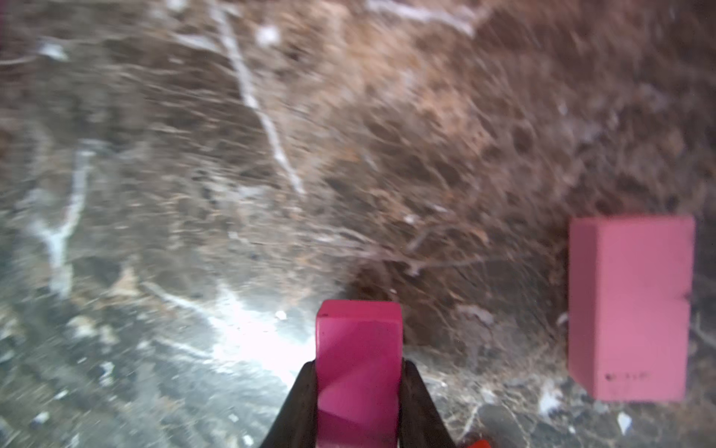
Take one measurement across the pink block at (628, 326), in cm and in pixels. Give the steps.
True size ≈ 6.2 cm
Opposite edges: (626, 401), (632, 216)
Size in pixels = √((632 − 626)² + (401 − 216)²) = 185 px
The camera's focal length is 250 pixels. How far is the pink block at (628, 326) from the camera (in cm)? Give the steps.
Distance = focal length × true size / size in pixels = 250 × 6.2 / 185 = 8.4 cm
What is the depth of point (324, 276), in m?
0.112
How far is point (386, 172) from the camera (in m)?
0.104
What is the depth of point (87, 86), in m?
0.113
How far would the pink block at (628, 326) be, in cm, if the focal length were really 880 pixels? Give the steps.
Distance = focal length × true size / size in pixels = 880 × 6.2 / 185 = 29.5 cm
